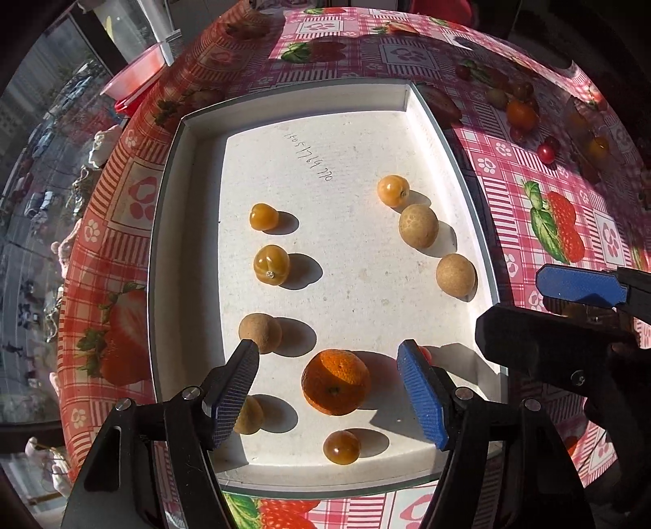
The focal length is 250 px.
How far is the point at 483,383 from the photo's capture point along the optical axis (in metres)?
0.132

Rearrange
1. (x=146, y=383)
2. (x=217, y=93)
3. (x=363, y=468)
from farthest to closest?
(x=217, y=93)
(x=146, y=383)
(x=363, y=468)

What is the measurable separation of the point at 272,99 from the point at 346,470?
289 mm

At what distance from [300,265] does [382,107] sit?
16.8 cm

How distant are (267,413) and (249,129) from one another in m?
0.232

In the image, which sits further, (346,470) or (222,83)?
(222,83)

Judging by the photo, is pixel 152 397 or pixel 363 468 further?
pixel 152 397

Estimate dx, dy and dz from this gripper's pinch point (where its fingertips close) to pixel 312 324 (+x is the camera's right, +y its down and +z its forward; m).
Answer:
(-0.009, -0.005, 0.024)

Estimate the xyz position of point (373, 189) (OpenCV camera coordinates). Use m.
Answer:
(0.032, -0.063, 0.172)

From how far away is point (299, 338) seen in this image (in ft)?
0.501

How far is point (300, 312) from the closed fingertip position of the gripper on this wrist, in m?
0.033

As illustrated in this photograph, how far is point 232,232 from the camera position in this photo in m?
0.171

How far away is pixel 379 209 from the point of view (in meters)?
0.168

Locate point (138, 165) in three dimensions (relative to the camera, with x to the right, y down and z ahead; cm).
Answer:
(-17.9, -10.6, 16.8)

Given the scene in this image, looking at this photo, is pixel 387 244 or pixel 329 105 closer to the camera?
pixel 387 244

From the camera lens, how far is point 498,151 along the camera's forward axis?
0.597ft

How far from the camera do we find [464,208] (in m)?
0.143

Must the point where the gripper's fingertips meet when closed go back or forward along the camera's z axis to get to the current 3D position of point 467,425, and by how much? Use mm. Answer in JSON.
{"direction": "back", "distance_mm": 74}

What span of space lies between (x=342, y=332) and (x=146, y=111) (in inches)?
10.81

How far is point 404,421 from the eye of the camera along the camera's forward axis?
0.453 ft

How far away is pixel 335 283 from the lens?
0.521 ft

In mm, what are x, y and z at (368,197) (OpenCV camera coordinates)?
(28, -57, 171)

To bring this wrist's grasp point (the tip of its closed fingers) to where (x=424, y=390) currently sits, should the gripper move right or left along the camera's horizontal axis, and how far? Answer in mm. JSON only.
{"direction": "right", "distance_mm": 35}

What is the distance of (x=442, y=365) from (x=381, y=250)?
0.282 ft

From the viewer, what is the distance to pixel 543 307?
147 mm

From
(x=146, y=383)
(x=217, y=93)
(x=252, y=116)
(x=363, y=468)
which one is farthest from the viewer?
(x=217, y=93)

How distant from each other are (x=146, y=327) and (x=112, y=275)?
54mm
